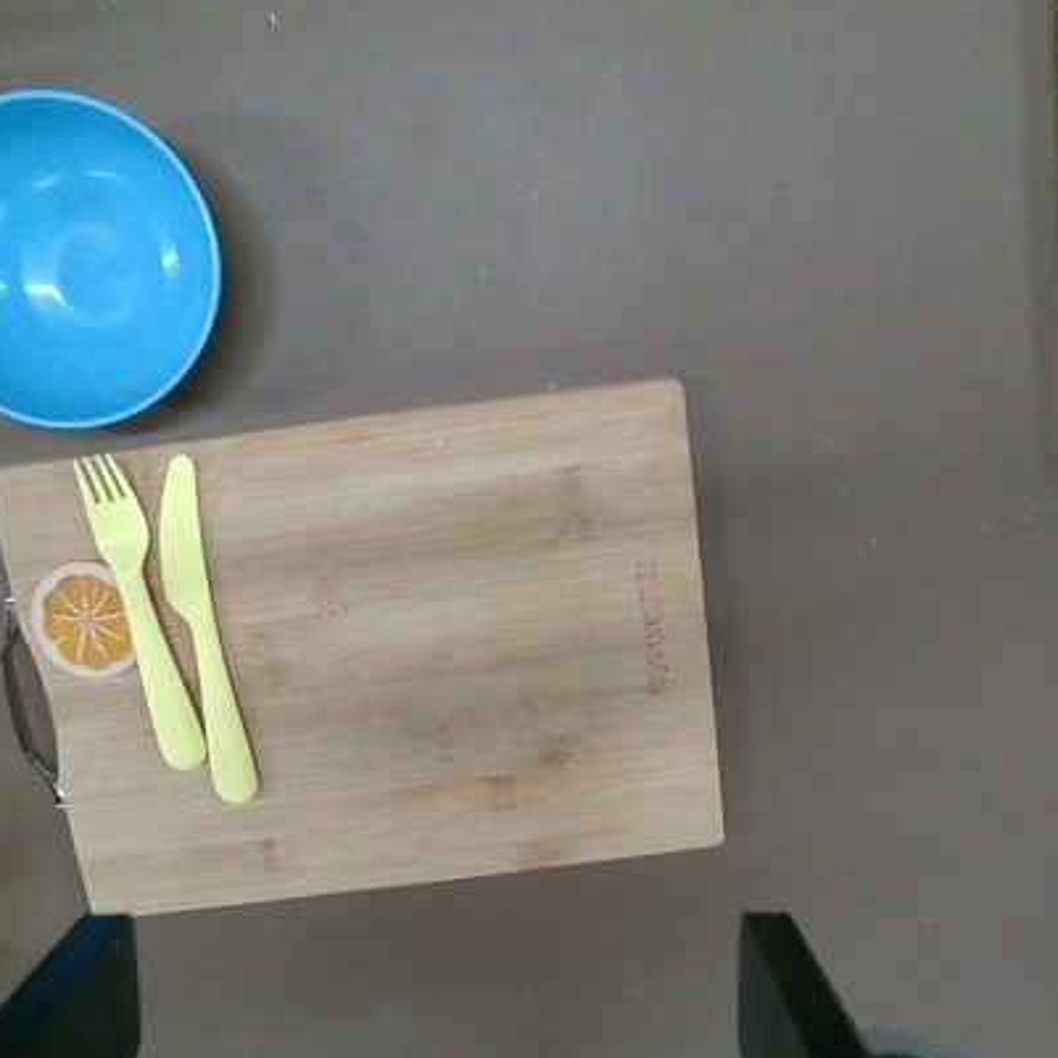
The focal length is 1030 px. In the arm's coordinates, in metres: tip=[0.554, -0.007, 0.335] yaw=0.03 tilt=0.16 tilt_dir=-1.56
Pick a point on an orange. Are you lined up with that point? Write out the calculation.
Orange: at (77, 616)
Spot straight below the gripper: (483, 513)
Offset right in the picture ~ -0.195 m
Offset up in the picture ~ -0.044 m
Picture right, in the arm's axes = (cos(yaw), sin(yaw)) = (cos(0.03), sin(0.03)) = (1.000, 0.030)
Picture up, in the arm's axes = (-sin(yaw), cos(yaw)) = (-0.030, 1.000)
Move = offset right * picture right + offset up * picture up = -0.195 * (1.000, 0.030) + (-0.044) * (-0.030, 1.000) = (-0.194, -0.050) m
Goal = tip + move = (0.554, -0.007) + (-0.194, -0.050) = (0.360, -0.057) m
Length of the move = sqrt((-0.194)**2 + (-0.050)**2) = 0.200 m
Lined up (within 0.02 m)? 0.200 >= 0.02, so no
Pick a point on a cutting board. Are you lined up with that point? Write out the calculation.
Cutting board: at (457, 589)
Spot straight below the gripper: (483, 513)
Offset right in the picture ~ -0.013 m
Offset up in the picture ~ -0.037 m
Picture right, in the arm's axes = (cos(yaw), sin(yaw)) = (cos(0.03), sin(0.03)) = (1.000, 0.030)
Picture up, in the arm's axes = (-sin(yaw), cos(yaw)) = (-0.030, 1.000)
Move = offset right * picture right + offset up * picture up = -0.013 * (1.000, 0.030) + (-0.037) * (-0.030, 1.000) = (-0.012, -0.037) m
Goal = tip + move = (0.554, -0.007) + (-0.012, -0.037) = (0.542, -0.044) m
Length of the move = sqrt((-0.012)**2 + (-0.037)**2) = 0.039 m
Lined up (within 0.02 m)? 0.039 >= 0.02, so no
